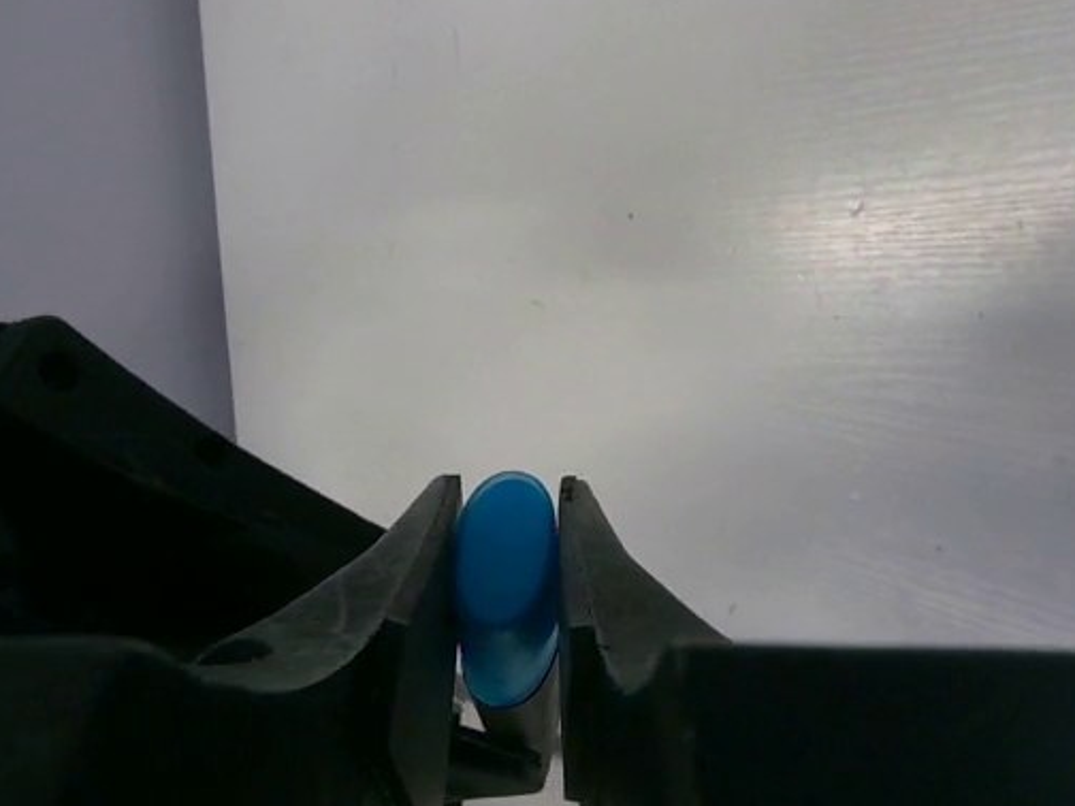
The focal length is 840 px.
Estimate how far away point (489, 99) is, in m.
0.443
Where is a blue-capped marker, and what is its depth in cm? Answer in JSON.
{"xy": [508, 525], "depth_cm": 12.0}
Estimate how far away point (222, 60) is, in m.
0.694
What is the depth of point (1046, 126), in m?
0.250
